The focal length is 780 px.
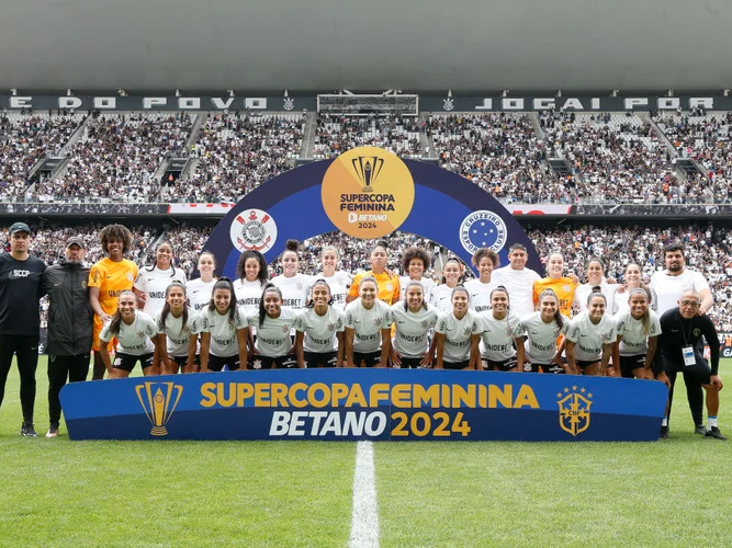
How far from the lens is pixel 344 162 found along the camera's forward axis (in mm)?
10576

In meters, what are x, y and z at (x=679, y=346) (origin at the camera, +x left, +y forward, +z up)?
(-2.92, 7.27, -0.68)

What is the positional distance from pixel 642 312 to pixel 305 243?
2782 centimetres

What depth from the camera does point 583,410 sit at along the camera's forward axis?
6.68 meters

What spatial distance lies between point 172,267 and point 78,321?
4.48ft

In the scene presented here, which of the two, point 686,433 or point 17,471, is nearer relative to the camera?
point 17,471

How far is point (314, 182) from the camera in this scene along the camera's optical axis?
10620 mm

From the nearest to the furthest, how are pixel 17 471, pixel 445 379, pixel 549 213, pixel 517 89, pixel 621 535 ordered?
pixel 621 535 → pixel 17 471 → pixel 445 379 → pixel 549 213 → pixel 517 89

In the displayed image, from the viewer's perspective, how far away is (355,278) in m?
8.98

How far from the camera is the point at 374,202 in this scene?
10532mm

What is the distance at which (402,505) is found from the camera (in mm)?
4404

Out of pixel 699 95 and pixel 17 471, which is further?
pixel 699 95

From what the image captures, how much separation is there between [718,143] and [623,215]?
8658 millimetres

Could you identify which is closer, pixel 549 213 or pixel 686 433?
pixel 686 433

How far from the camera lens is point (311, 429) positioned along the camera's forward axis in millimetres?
6657

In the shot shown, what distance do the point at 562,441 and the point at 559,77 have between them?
35.8 metres

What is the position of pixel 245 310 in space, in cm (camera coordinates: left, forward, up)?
(115, 739, -35)

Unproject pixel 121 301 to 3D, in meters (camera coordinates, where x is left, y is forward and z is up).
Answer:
(2.18, 6.91, -0.25)

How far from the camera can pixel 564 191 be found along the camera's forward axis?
3551cm

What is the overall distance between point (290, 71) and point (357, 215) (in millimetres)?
29977

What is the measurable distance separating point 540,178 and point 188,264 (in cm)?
1692

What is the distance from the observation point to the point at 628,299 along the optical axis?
23.7 feet

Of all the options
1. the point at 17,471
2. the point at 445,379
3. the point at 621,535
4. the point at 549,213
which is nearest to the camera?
the point at 621,535
